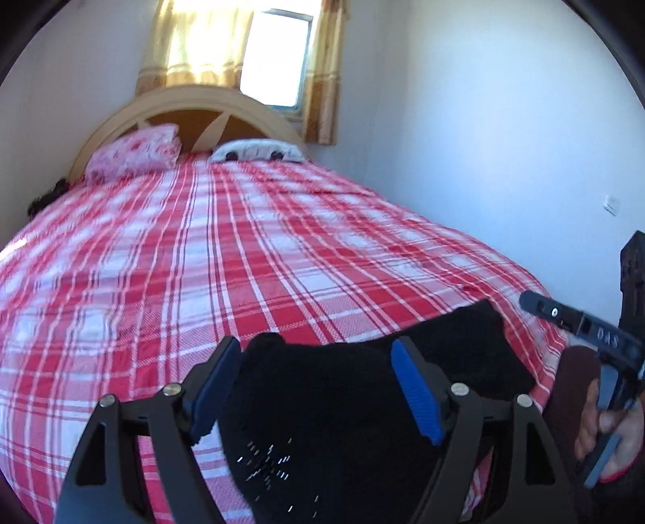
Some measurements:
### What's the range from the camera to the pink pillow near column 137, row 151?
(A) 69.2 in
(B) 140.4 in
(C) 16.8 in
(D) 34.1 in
(D)

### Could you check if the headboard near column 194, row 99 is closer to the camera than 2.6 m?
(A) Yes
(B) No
(A)

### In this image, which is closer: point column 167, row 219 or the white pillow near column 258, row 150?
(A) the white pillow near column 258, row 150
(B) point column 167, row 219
(B)

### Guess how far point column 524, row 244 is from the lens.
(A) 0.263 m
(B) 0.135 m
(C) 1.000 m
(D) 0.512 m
(C)

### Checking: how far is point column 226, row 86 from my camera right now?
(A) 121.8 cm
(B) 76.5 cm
(A)

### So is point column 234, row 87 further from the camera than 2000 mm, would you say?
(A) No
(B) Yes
(A)

